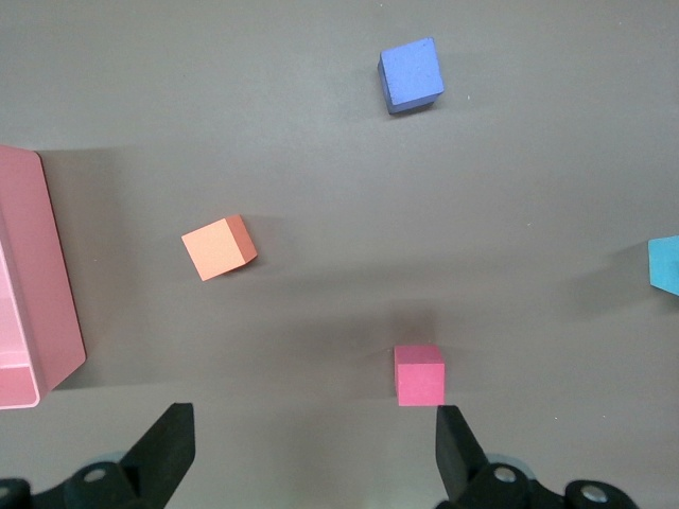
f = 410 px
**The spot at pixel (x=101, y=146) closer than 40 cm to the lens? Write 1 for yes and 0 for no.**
0

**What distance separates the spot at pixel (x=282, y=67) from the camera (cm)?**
The camera is 50.6 cm from the spot at pixel (x=282, y=67).

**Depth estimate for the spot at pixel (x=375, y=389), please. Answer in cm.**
Somewhere near 59.0 cm.

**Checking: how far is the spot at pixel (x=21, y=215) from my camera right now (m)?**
I'd estimate 0.496 m.

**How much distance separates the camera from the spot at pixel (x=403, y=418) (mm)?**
598 mm from the camera.

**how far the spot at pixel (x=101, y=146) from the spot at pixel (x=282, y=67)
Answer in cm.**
Just about 26.0 cm.

